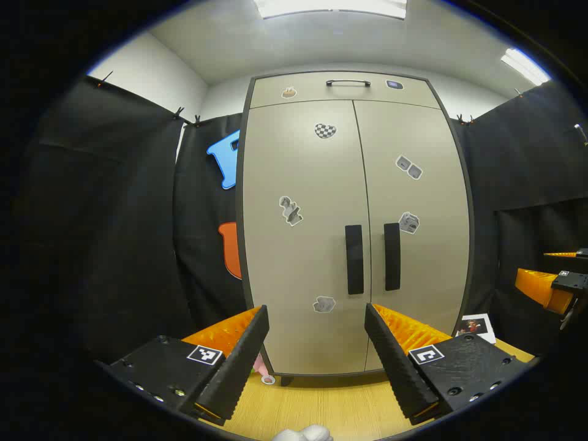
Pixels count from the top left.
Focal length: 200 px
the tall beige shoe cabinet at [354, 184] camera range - 14.2 in
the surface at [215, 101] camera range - 51.1 in
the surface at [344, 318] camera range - 14.0 in
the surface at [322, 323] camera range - 14.2 in
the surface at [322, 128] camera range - 14.7 in
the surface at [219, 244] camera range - 34.4 in
